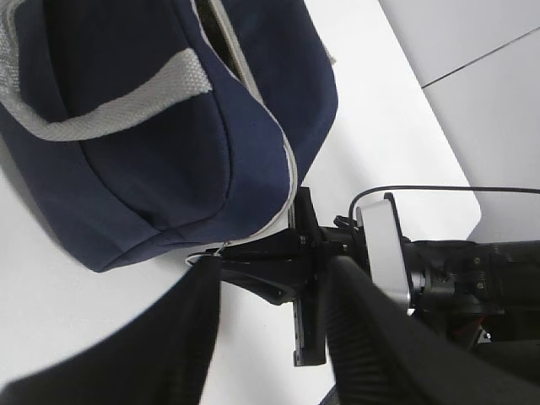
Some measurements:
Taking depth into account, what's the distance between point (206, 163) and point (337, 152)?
0.395 meters

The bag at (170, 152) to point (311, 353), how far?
0.163 meters

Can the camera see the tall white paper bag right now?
No

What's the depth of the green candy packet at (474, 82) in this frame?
Not visible

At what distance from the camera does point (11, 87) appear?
0.240 meters

